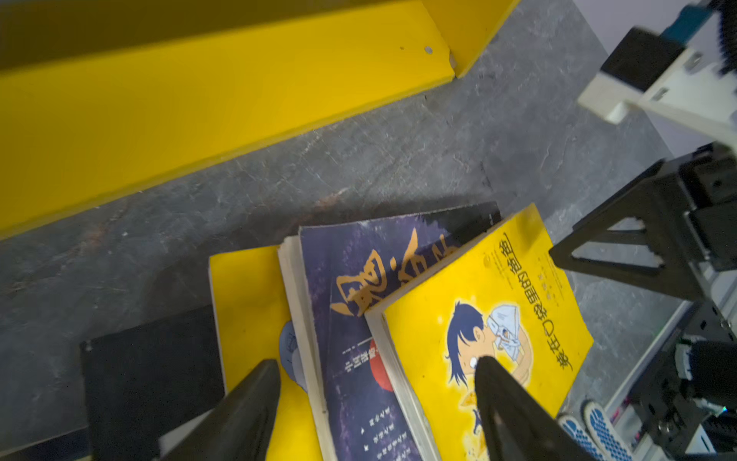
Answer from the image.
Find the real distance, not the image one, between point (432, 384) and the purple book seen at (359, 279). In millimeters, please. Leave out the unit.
71
